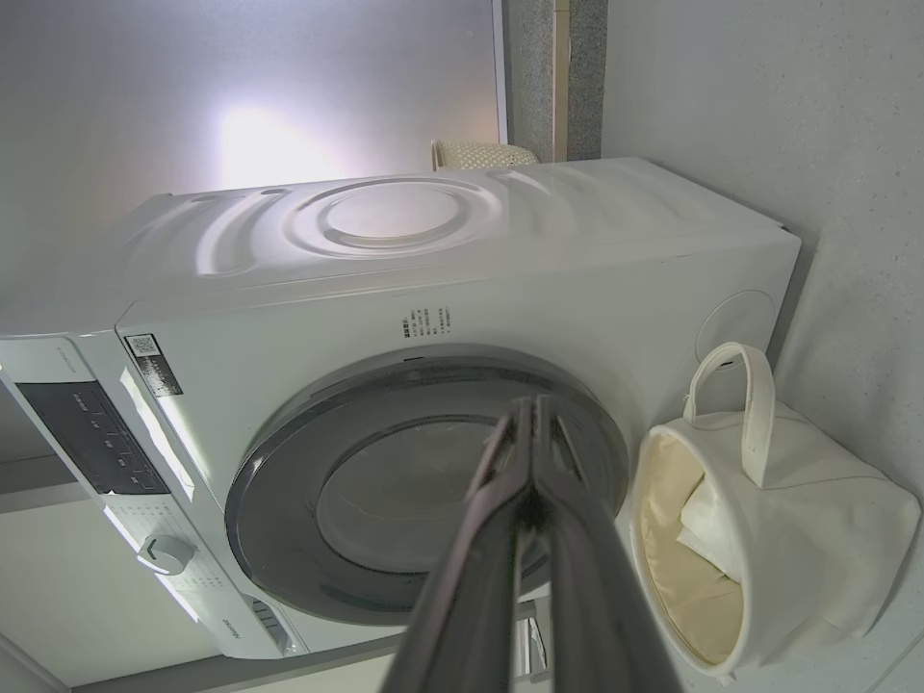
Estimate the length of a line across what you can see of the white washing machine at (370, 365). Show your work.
Physical size ≈ 92.0 cm
Edges: (128, 542), (647, 163)
Size in pixels = sqrt((647 - 128)^2 + (542 - 163)^2) = 643 px
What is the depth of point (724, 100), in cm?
70.3
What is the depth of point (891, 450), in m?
0.509
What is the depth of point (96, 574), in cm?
140.9
